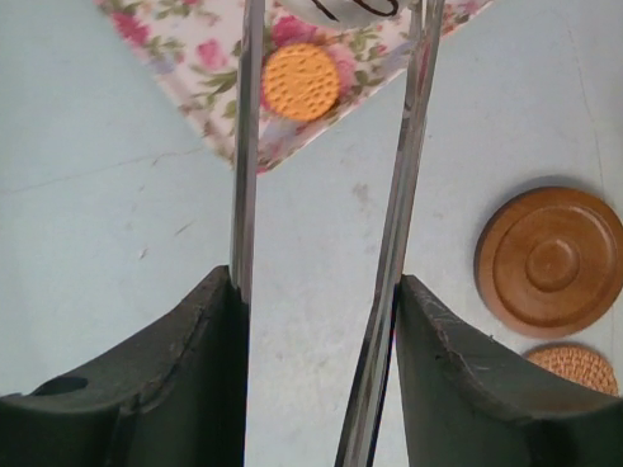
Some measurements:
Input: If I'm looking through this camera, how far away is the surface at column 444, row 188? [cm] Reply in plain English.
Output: The surface at column 444, row 188 is at a depth of 37.2 centimetres.
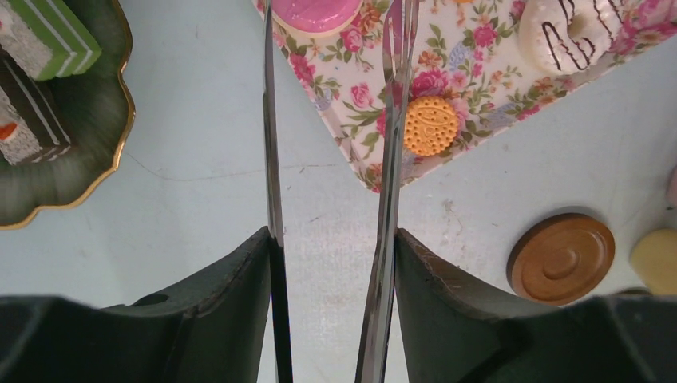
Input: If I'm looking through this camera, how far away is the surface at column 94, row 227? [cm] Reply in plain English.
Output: The surface at column 94, row 227 is at a depth of 29.1 centimetres.
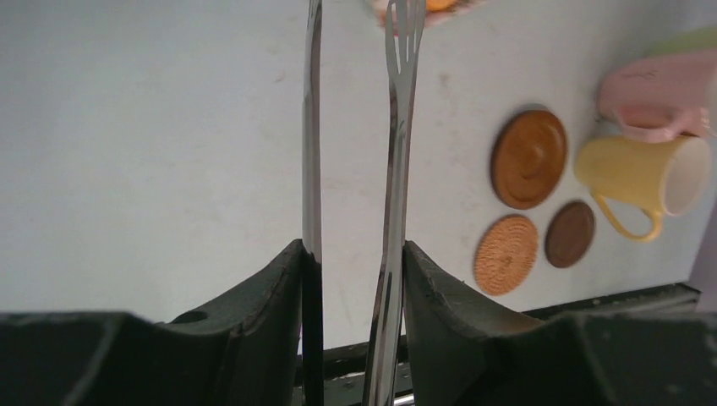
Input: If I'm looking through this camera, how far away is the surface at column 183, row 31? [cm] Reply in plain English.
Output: The surface at column 183, row 31 is at a depth of 24.1 centimetres.
